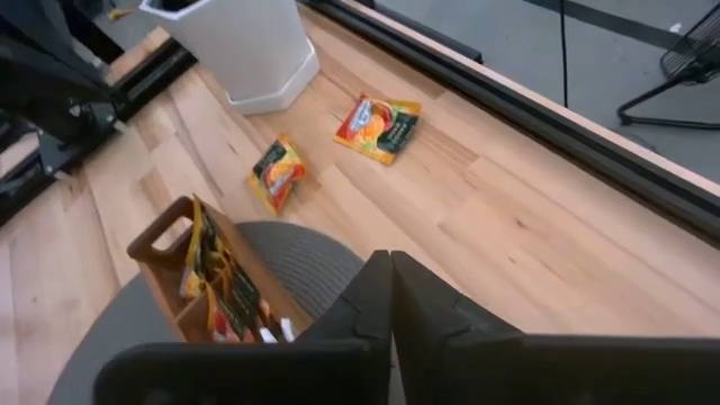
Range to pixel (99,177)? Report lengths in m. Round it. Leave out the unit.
0.49
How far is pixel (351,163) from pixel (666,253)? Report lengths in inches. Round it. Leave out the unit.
10
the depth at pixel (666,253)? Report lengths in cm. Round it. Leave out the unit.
23
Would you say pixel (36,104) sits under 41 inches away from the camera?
yes
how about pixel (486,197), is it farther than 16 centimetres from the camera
yes
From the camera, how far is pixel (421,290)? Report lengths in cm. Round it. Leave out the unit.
8
